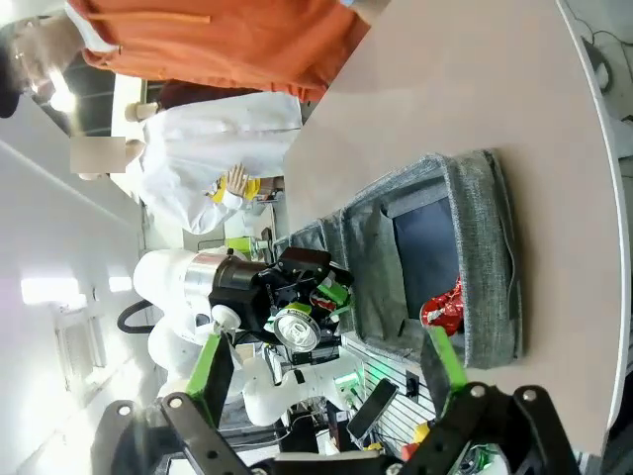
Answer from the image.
> how far away is pixel (x=531, y=109) from pixel (x=436, y=86)
(1) 62.8 centimetres
(2) 8.3 centimetres
(3) 32.0 centimetres
(4) 16.3 centimetres
(4) 16.3 centimetres
> Depth ordering question: pixel (x=428, y=163) in front of pixel (x=601, y=135) relative to the camera?
(1) Yes
(2) No
(2) No
> how far is pixel (x=601, y=135) from pixel (x=70, y=268) in real life
(1) 351.3 centimetres
(2) 223.5 centimetres
(1) 351.3 centimetres
> Check whether pixel (x=70, y=268) lies at a greater depth than pixel (x=531, y=109).
(1) No
(2) Yes
(2) Yes
> So which is further, pixel (x=597, y=411) or pixel (x=362, y=236)?
(1) pixel (x=597, y=411)
(2) pixel (x=362, y=236)
(2) pixel (x=362, y=236)
> camera to pixel (x=436, y=86) distance pls
(1) 41.4 centimetres
(2) 74.8 centimetres
(3) 135.2 centimetres
(1) 41.4 centimetres
> What's the 3D distance pixel (x=597, y=411) to pixel (x=362, y=236)?
(1) 91.2 centimetres
(2) 42.4 centimetres
(2) 42.4 centimetres
